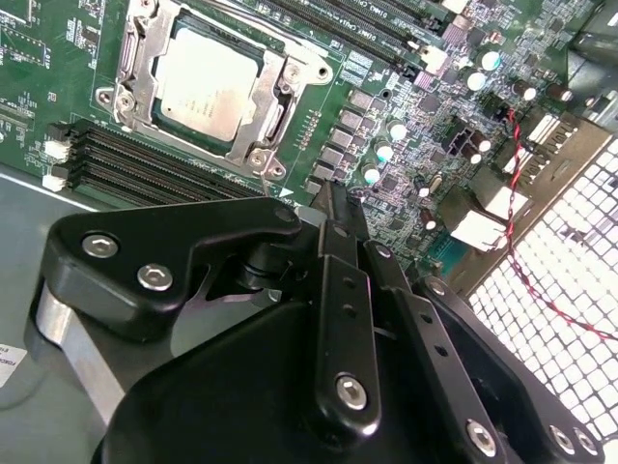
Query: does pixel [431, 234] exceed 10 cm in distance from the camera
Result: Yes
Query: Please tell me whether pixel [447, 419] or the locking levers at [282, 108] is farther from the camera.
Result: locking levers at [282, 108]
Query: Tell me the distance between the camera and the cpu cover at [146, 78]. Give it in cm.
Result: 17.8
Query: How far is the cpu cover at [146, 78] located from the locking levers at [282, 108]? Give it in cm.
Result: 6.5
